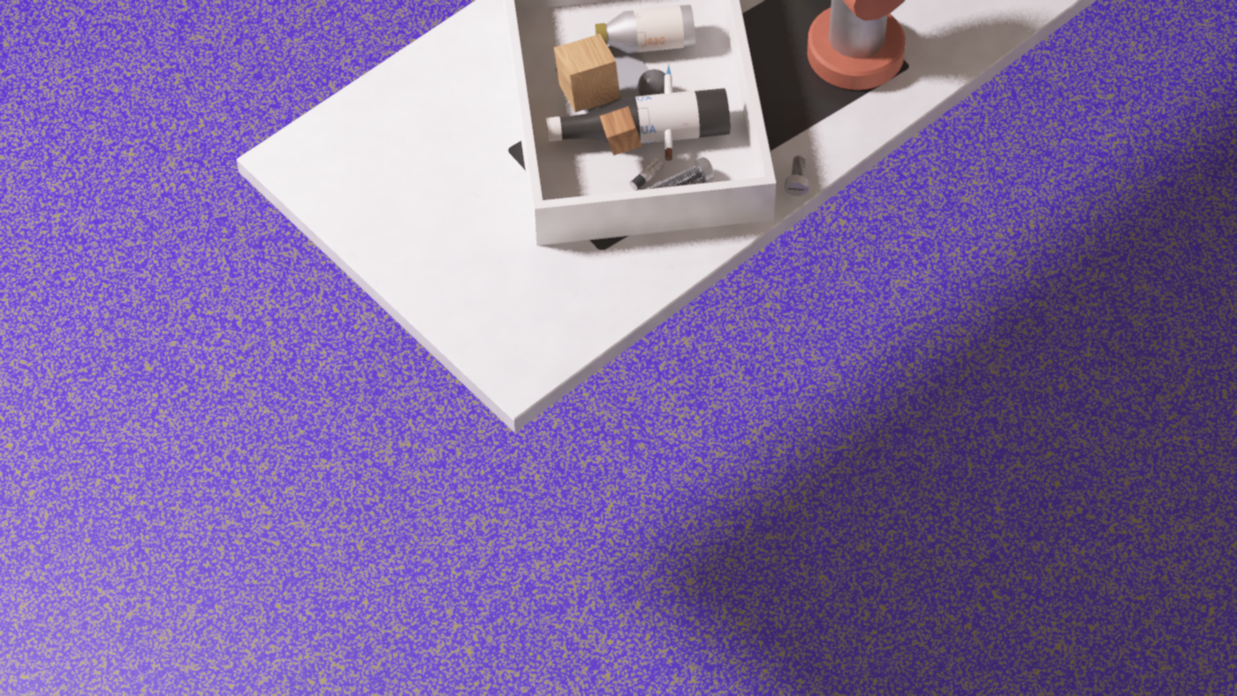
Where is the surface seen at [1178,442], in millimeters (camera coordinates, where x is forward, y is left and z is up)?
(4450, -860, -145)

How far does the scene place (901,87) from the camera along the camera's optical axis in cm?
376.0

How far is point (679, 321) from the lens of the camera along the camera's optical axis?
4.591 m

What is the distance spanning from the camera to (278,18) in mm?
4964

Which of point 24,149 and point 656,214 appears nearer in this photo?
point 656,214

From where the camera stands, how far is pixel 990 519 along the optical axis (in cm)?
437.3

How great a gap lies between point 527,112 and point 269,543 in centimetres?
101.6

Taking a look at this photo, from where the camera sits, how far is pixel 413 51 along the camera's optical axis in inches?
149.70

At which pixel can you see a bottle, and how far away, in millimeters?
[650, 29], 3749 millimeters

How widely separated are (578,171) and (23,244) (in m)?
1.363

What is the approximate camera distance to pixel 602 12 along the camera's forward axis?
3834 millimetres

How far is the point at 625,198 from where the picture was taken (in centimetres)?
356.4

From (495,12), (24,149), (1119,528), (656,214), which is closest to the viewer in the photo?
(656,214)

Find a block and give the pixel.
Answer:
(620, 131)

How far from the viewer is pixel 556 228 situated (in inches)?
141.48

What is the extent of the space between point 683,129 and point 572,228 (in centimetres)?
20.2

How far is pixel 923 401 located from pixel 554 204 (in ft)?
3.674

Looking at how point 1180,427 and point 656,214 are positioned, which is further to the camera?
point 1180,427

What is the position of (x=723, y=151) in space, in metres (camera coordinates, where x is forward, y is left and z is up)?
(3.697, -0.134, 0.251)
